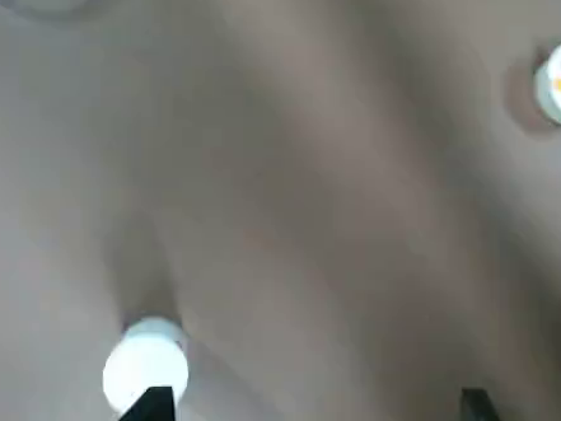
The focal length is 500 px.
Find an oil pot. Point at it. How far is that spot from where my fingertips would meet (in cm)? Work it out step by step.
Where the fingertips would meet: pixel (320, 396), depth ~ 15.6 cm
Oil pot: pixel (145, 361), depth ~ 38.5 cm
Forward = object depth - fingertip depth = 38.5 - 15.6 = 22.9 cm
Right of the fingertips ~ -15.0 cm
Down from the fingertips ~ 4.8 cm
Distance = sqrt(forward**2 + right**2 + down**2) = sqrt(22.9**2 + (-15.0)**2 + 4.8**2) = 27.8 cm
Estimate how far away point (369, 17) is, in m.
0.652
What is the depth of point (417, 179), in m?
0.653
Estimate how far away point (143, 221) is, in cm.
53.3
